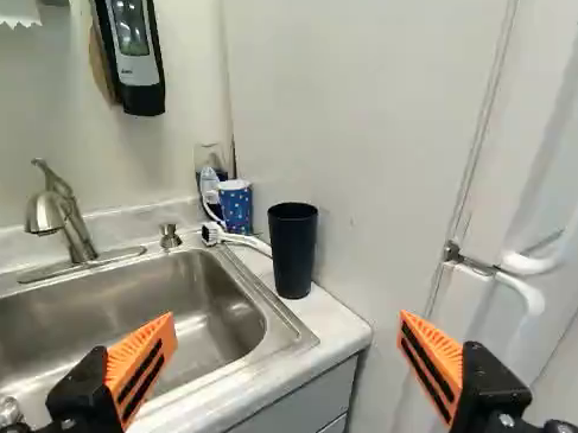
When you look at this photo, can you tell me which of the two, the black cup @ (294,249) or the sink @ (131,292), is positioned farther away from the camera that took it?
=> sink
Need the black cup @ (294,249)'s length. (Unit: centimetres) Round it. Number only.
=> 18
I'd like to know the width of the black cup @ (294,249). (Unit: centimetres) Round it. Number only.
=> 7
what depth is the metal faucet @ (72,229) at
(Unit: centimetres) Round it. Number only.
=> 58
